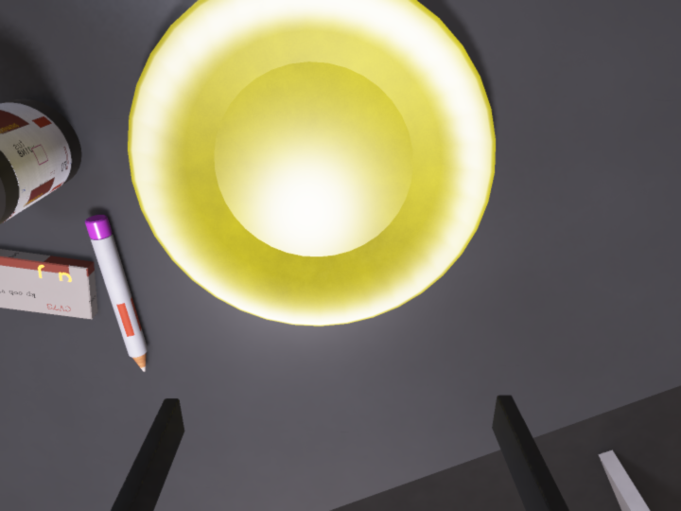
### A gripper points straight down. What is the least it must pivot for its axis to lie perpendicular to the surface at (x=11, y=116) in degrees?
roughly 90 deg

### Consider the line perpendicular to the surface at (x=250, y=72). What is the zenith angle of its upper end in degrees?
roughly 18 deg

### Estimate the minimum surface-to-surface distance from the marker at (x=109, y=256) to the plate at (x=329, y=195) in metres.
roughly 0.038 metres

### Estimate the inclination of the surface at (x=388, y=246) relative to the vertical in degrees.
roughly 72 deg

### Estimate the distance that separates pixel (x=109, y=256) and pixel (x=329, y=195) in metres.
roughly 0.171 metres

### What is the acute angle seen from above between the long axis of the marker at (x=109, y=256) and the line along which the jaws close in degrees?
roughly 87 deg

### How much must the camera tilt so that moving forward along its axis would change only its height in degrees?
roughly 27 deg

